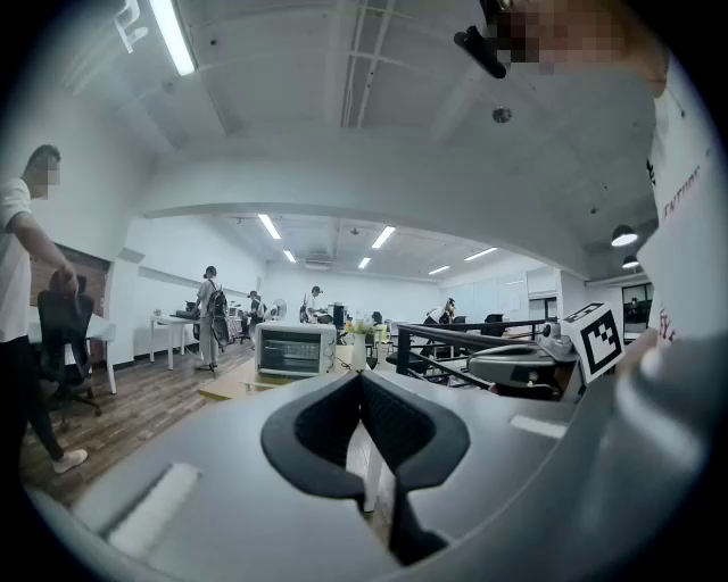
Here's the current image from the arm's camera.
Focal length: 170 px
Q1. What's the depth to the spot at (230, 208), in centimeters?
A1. approx. 154.0 cm

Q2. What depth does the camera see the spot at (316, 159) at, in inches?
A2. approx. 65.9 in

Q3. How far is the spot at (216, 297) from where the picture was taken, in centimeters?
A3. approx. 224.6 cm

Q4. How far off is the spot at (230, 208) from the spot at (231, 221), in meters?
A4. approx. 2.965 m

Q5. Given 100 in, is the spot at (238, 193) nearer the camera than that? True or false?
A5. true

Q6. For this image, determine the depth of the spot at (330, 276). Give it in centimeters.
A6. approx. 549.5 cm

